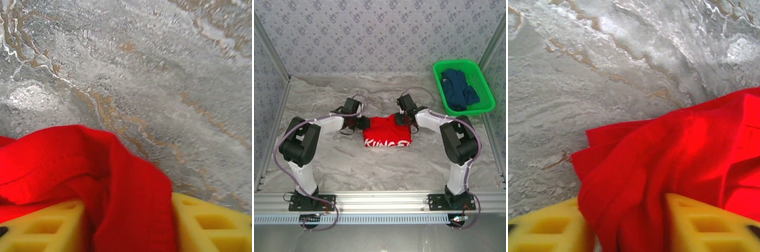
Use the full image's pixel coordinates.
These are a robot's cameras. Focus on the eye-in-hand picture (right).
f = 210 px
Find the gripper-frame vertical offset from the pointing axis to the red t-shirt at x=694, y=153. In inches, please.
0.9 up
hmm, the red t-shirt at x=694, y=153... left of my hand or right?
right
Compute the distance along the gripper's forward axis from the finger tips to the red t-shirt at x=694, y=153. In inches, please. Just the number.
0.3
